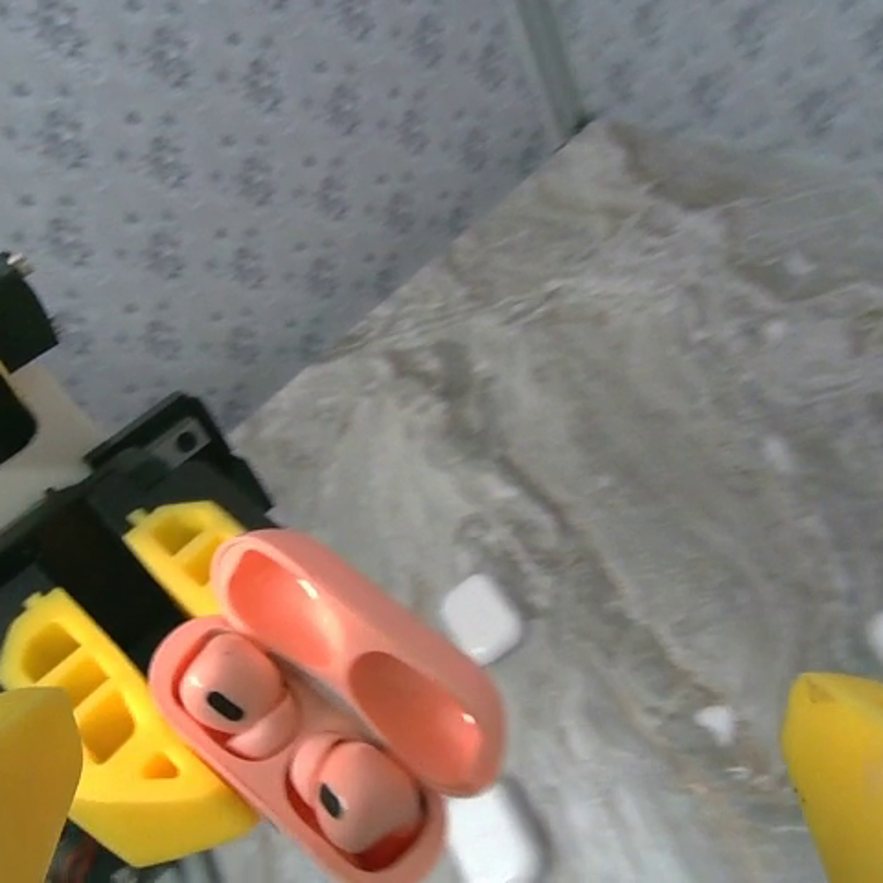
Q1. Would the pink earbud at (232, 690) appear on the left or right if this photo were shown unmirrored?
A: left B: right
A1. A

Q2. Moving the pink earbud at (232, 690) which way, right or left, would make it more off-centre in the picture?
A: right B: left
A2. B

